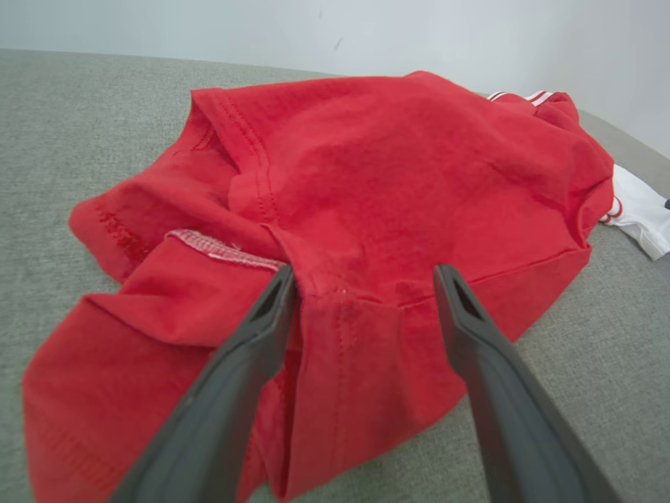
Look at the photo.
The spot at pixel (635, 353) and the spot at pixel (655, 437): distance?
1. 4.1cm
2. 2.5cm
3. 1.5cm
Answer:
1
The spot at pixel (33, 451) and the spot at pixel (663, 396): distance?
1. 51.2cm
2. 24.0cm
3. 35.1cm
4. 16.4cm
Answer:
2
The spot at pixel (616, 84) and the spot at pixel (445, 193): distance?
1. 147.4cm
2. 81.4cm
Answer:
2
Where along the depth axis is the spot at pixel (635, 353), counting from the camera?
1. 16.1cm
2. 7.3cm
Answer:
1
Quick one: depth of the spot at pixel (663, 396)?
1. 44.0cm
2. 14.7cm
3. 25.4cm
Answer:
2
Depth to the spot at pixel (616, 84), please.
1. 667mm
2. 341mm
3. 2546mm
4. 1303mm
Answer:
1
